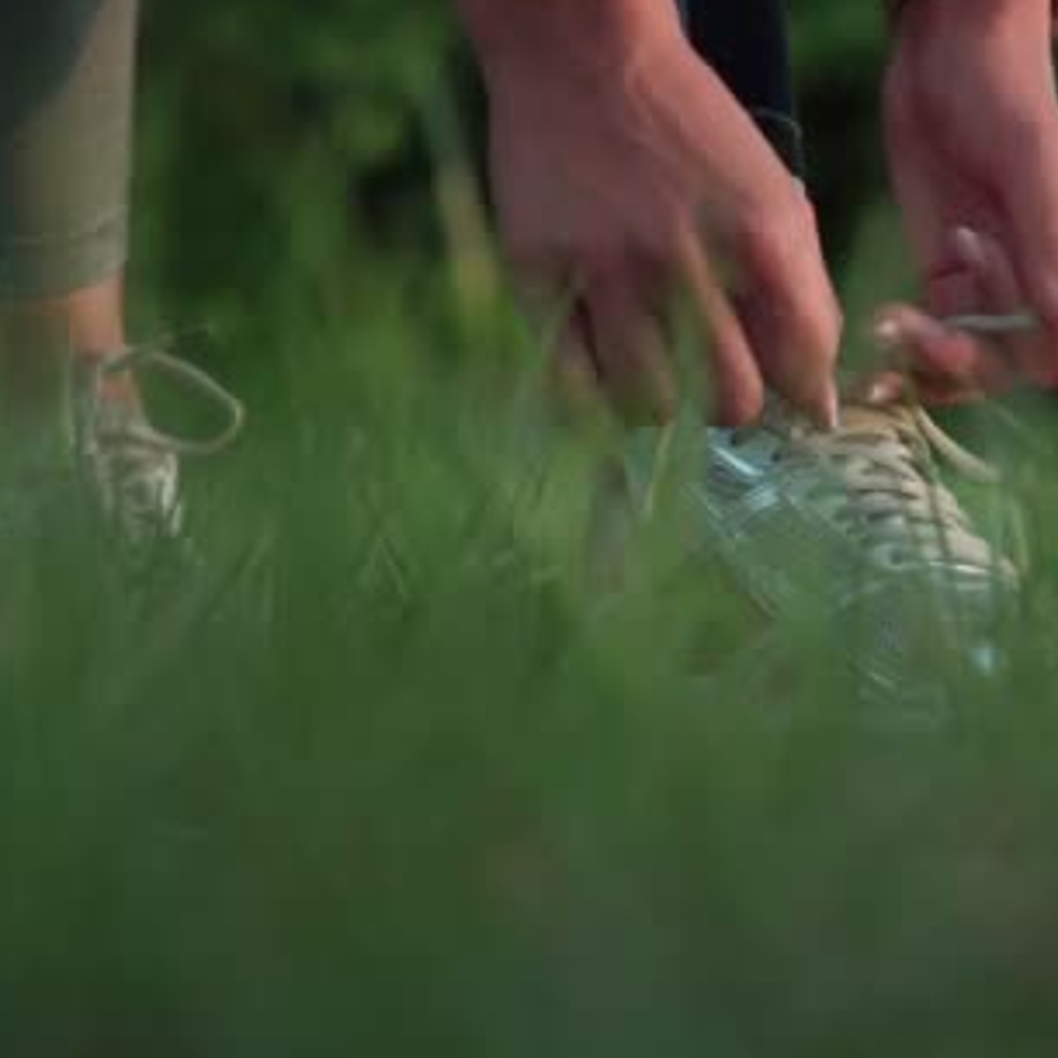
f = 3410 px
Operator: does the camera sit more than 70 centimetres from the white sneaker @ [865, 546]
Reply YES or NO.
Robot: YES
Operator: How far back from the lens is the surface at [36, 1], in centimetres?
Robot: 131.6 centimetres
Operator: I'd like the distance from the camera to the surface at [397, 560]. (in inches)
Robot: 43.3 inches
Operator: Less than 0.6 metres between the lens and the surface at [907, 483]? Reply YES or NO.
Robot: NO
